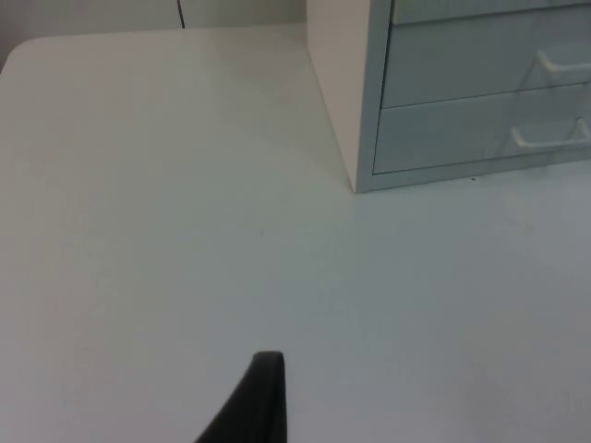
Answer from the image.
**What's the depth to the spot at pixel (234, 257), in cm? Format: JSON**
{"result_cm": 49.6}

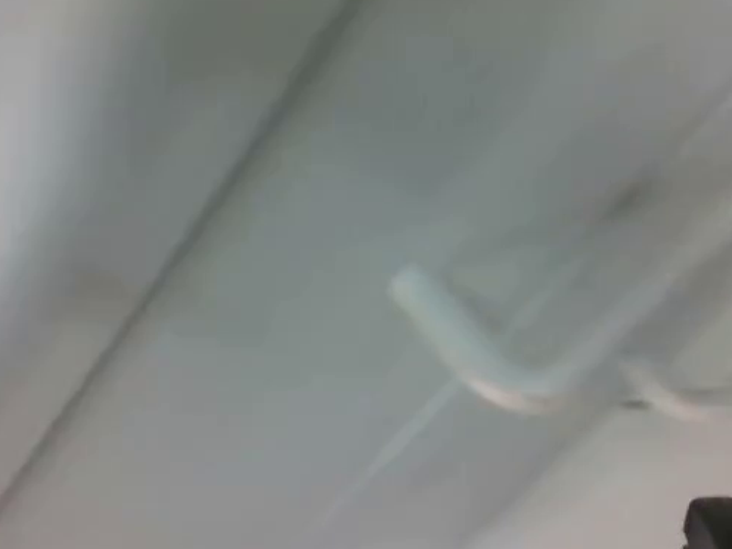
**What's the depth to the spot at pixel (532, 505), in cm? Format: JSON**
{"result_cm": 25.2}

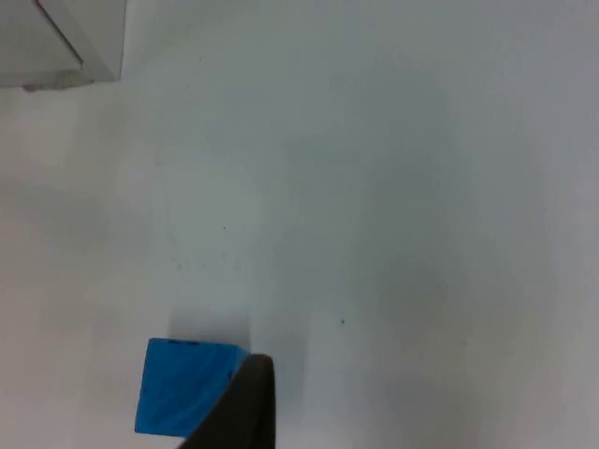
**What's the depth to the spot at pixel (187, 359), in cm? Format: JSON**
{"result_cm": 30.7}

